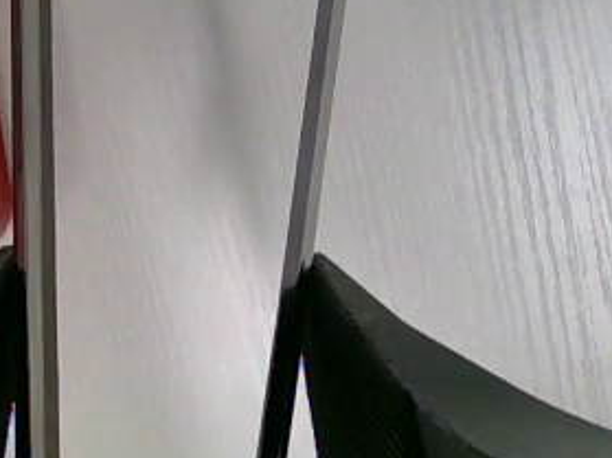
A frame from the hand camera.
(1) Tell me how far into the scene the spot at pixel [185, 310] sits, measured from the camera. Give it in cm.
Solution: 28.9 centimeters.
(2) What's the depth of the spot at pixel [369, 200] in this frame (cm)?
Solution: 27.8 centimeters.
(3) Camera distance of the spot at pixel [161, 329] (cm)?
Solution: 29.2 centimeters.
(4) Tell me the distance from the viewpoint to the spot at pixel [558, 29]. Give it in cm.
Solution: 26.4 centimeters.
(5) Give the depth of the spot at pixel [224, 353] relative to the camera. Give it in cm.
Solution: 29.3 centimeters.
